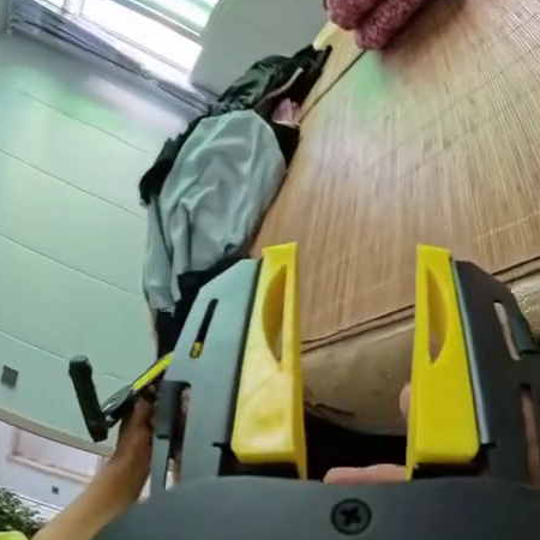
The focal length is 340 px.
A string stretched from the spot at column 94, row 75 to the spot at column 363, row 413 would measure 337.4 cm.
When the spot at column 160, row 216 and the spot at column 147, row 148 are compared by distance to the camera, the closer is the spot at column 160, row 216.
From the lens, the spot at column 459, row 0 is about 40.3 cm away.
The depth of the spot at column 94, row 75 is 256.9 cm.
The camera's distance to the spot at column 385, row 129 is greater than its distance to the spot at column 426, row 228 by 16.2 cm.
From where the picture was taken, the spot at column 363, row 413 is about 36.9 cm away.
